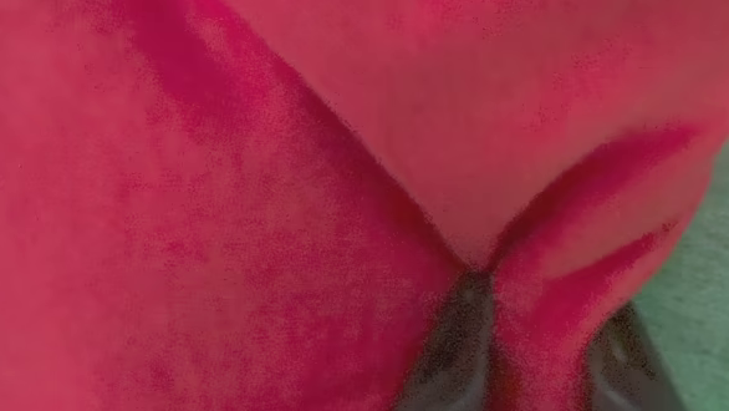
### Find the depth of the spot at pixel (715, 187). Give it in cm. A rough figure will do. Return JSON.
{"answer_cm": 8}

### What is the direct line distance between the spot at pixel (692, 184) and the spot at pixel (557, 382) (cm)? A rough figure will do. Return JSON.
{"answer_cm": 3}

### Need depth of the spot at pixel (666, 236) from the camera. Give it in cm. A rough figure will do. Return JSON.
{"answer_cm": 8}

### Tell me the distance from the camera to the spot at pixel (694, 232). Give it in cm. A rough figure will do. Return JSON.
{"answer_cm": 8}

